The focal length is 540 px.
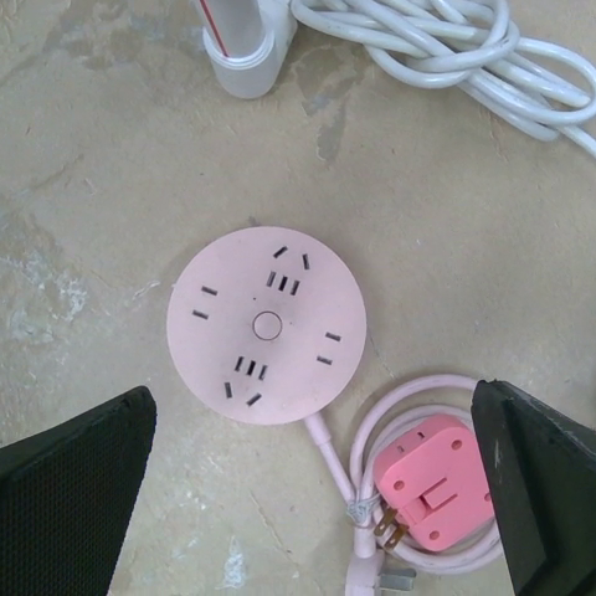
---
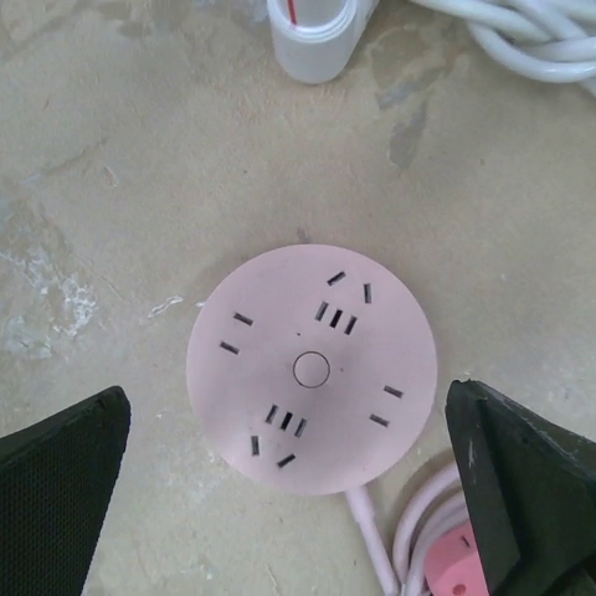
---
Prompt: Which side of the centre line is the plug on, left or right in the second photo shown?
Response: right

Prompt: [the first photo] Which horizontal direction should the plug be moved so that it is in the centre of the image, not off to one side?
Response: left

